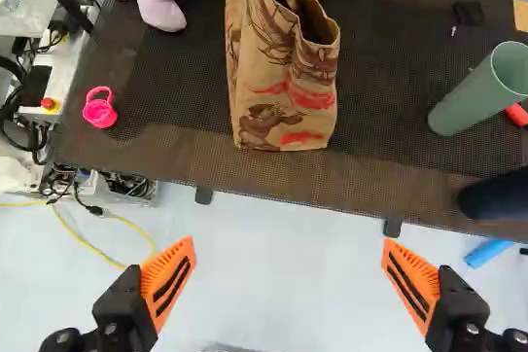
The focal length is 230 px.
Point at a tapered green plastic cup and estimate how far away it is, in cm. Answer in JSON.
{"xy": [477, 96], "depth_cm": 36.6}
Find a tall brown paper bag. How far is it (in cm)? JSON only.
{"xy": [286, 99], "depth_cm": 27.0}
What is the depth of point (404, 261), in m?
0.149
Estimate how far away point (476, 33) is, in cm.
53.8
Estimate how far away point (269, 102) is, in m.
0.274
